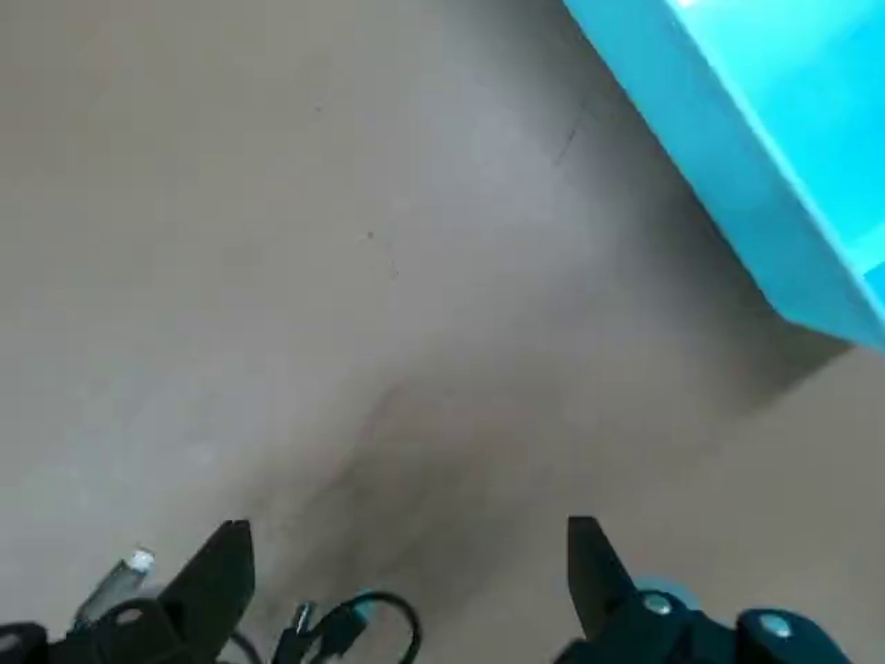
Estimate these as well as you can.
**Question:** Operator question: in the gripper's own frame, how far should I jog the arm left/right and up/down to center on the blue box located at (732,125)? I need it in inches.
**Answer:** Right: 5.0in, up: 5.2in

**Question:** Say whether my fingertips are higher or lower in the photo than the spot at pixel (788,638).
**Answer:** Higher

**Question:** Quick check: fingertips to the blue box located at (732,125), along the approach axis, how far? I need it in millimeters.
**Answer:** 81mm

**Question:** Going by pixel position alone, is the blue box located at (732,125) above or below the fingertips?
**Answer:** Above

